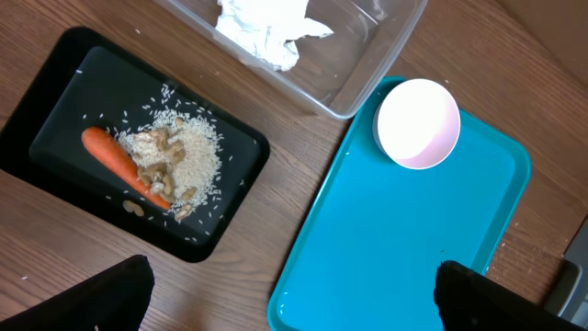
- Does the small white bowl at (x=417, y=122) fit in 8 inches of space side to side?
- Yes.
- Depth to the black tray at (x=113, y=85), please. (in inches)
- I'd estimate 14.7 inches.
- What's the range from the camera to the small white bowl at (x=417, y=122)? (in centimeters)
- Roughly 43.2 centimeters from the viewpoint.
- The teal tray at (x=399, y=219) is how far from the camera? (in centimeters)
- Depth: 45.5 centimeters.
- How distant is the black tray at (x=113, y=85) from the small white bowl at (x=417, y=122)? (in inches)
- approx 16.3 inches
